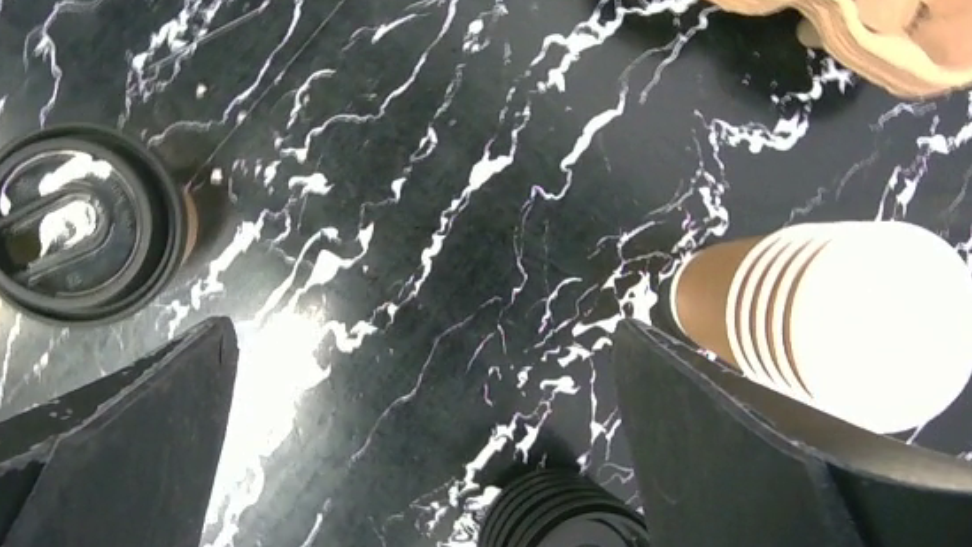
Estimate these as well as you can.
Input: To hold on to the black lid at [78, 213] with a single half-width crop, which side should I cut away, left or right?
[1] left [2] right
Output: [2] right
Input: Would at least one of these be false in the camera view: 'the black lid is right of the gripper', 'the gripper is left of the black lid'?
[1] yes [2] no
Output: [1] yes
